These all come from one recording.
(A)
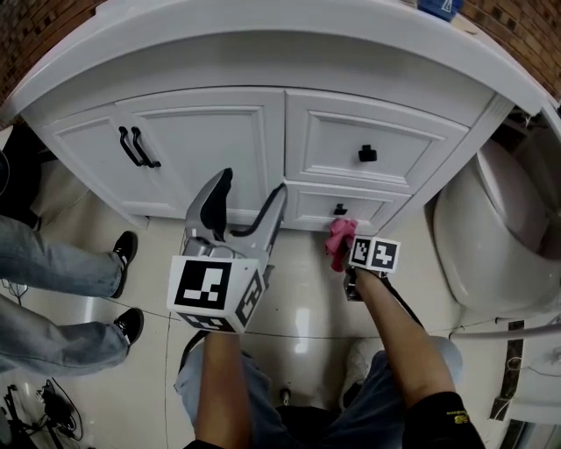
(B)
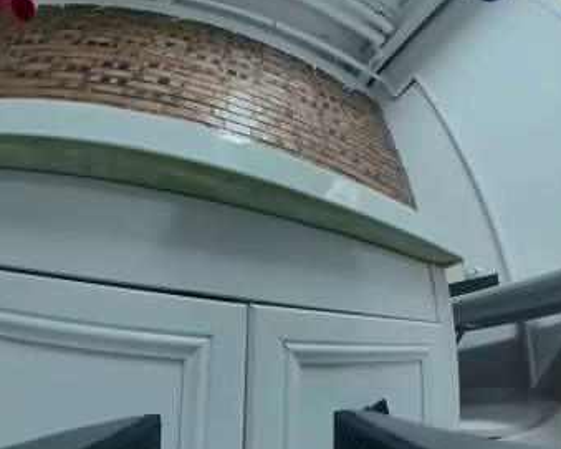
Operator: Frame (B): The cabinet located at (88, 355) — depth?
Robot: Depth: 5.0 in.
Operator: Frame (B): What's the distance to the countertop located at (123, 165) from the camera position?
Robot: Its depth is about 7.2 in.
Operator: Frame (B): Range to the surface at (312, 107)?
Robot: Roughly 56.6 in.
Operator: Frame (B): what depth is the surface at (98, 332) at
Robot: It's about 5.3 in away.
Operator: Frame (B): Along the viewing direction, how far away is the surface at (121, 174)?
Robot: 7.5 in from the camera.
